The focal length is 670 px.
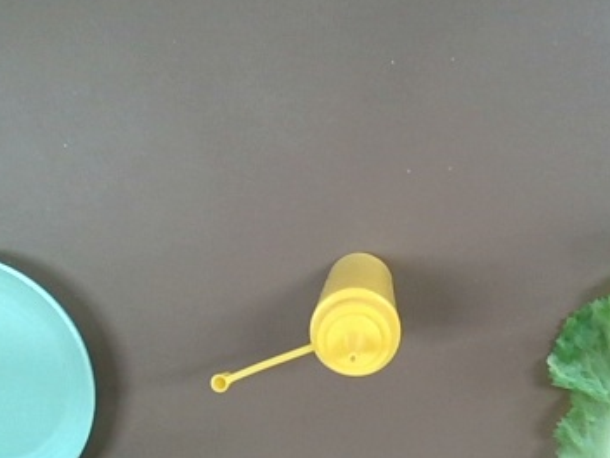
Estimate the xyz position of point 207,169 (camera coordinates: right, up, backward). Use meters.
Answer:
(-0.069, 0.041, -0.490)

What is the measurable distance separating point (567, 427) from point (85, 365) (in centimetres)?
35.3

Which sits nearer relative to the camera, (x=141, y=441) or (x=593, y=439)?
(x=593, y=439)

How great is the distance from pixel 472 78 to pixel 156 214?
0.794ft

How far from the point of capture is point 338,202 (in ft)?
1.580

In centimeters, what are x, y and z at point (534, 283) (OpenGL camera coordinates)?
(16.6, -3.9, -47.1)

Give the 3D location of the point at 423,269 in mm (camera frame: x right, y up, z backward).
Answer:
(86, -30, -480)

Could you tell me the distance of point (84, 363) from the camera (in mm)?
495

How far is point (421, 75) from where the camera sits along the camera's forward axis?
46.6 centimetres

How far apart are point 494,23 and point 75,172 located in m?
0.311

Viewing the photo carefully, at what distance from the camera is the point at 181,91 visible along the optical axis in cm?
48.6

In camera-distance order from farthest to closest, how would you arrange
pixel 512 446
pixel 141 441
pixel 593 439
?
pixel 141 441, pixel 512 446, pixel 593 439

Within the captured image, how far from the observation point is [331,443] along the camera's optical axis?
0.502m

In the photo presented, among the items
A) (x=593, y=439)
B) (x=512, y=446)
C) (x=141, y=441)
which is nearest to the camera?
(x=593, y=439)

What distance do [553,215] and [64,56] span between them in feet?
1.181

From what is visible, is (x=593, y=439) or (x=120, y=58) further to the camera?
(x=120, y=58)

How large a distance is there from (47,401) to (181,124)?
235mm

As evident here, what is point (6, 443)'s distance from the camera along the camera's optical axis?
1.725 feet

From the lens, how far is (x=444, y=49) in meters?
0.462

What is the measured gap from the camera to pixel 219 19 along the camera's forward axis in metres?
0.478

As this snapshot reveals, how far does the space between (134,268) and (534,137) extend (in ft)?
0.990

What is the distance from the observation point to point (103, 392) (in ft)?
1.702
